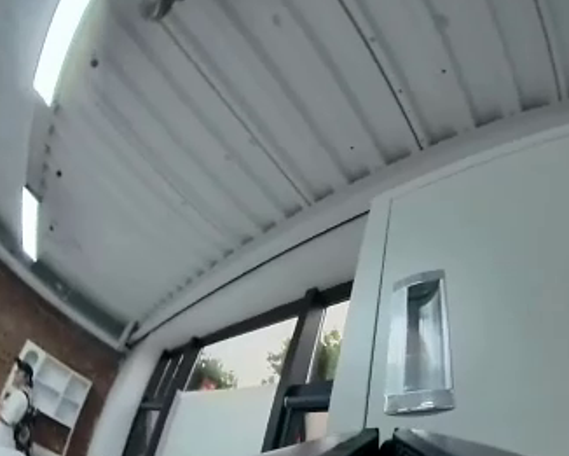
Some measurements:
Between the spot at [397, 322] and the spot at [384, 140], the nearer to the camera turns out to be the spot at [397, 322].
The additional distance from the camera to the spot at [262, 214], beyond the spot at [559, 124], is 118.9cm.
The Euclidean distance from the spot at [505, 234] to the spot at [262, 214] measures 177.0cm.
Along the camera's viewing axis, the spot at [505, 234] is 15.2cm out.
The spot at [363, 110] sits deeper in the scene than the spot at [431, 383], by 116.4cm.
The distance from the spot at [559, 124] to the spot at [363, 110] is 88.1cm.
